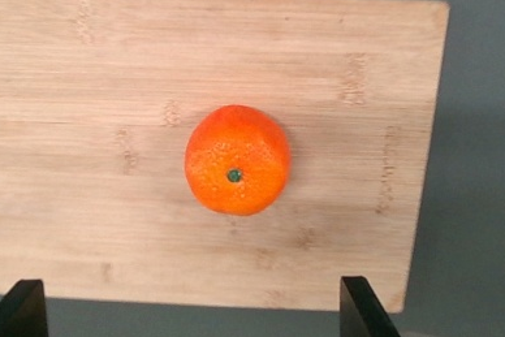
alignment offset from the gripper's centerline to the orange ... 1.7cm right, 2.6cm up
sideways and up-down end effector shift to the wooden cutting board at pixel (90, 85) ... 8.5cm left, 7.0cm up
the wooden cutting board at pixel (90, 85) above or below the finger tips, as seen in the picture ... above
